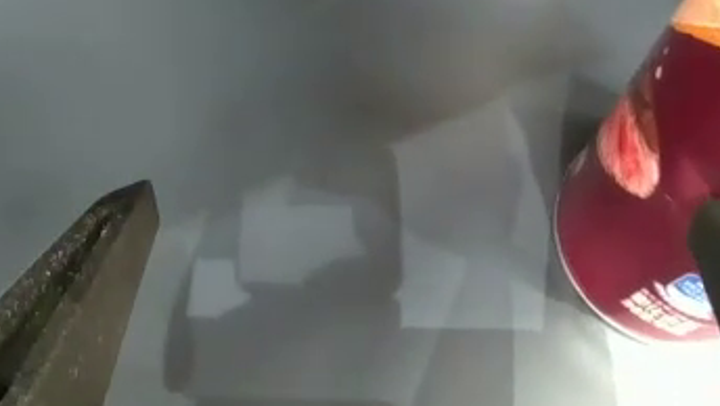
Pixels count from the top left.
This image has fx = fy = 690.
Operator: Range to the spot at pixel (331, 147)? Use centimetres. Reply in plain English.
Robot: From the viewpoint of this photo, the spot at pixel (331, 147) is 20.6cm away.
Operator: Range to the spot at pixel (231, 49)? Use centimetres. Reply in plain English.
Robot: From the viewpoint of this photo, the spot at pixel (231, 49) is 22.1cm away.
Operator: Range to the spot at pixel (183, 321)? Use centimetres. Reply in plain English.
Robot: From the viewpoint of this photo, the spot at pixel (183, 321) is 18.3cm away.
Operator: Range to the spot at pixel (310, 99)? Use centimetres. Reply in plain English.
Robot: From the viewpoint of this photo, the spot at pixel (310, 99) is 21.3cm away.
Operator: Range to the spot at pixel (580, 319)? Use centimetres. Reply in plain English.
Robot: From the viewpoint of this photo, the spot at pixel (580, 319) is 18.9cm away.
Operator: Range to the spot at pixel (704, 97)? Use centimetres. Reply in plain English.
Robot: From the viewpoint of this photo, the spot at pixel (704, 97) is 12.7cm away.
